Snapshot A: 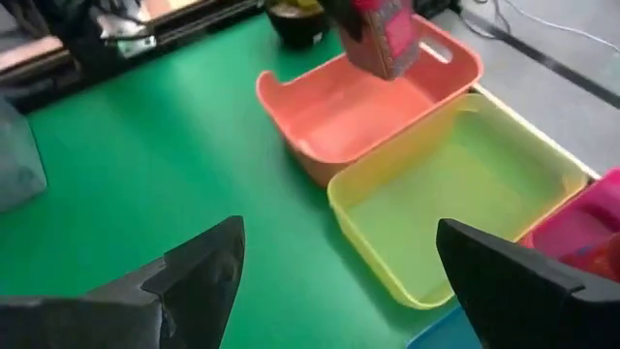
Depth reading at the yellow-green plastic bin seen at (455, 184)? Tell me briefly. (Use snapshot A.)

Roughly 32.7 cm.

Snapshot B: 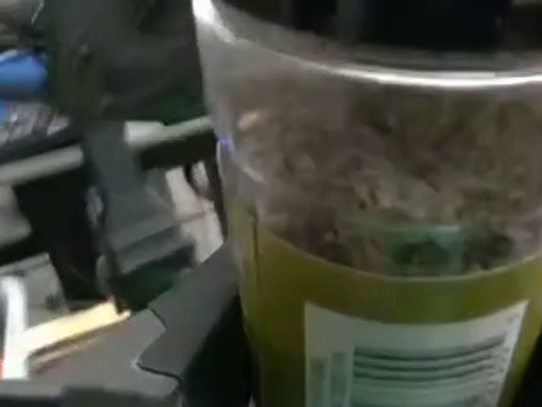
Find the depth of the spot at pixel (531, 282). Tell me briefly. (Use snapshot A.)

Somewhere near 6.8 cm.

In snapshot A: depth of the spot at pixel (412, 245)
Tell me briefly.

The camera is 29.8 cm from the spot at pixel (412, 245).

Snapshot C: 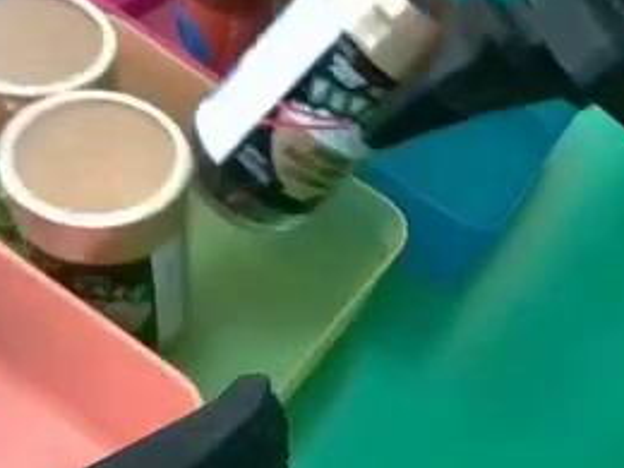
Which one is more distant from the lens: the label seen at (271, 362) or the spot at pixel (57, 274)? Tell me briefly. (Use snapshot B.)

The spot at pixel (57, 274) is the more distant one.

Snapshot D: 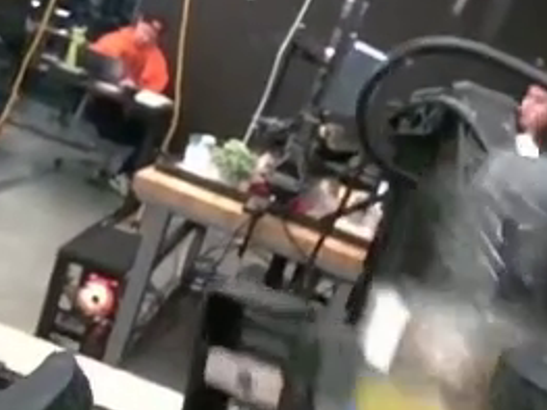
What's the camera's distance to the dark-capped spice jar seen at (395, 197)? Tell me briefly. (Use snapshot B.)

5.4 cm from the camera.

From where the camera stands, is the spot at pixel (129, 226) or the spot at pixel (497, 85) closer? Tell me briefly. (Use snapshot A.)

I'd say the spot at pixel (129, 226).

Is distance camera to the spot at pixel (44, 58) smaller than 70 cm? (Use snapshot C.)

Yep.

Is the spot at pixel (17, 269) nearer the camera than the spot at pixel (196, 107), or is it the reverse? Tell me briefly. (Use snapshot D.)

The spot at pixel (17, 269), by the look of it.

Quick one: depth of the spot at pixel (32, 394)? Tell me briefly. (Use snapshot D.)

Estimated at 8.4 cm.

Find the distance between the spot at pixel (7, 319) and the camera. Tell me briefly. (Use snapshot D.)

Roughly 244.5 cm from the viewpoint.

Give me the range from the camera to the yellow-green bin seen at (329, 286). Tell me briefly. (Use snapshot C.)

39.6 cm from the camera.

